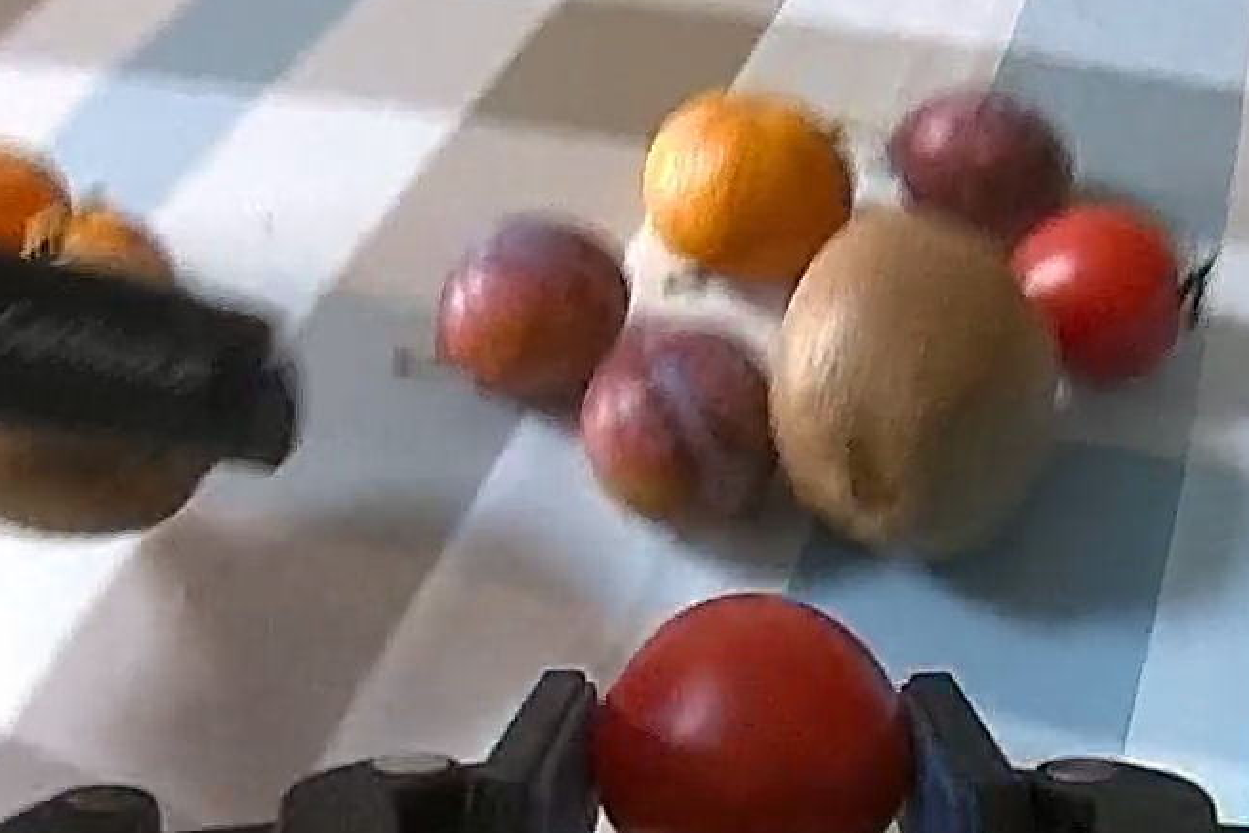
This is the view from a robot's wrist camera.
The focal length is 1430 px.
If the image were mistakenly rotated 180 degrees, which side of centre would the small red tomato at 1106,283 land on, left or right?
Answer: Left
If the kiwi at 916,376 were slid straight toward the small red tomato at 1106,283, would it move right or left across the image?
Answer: Right
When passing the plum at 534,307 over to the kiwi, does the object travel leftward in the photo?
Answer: No
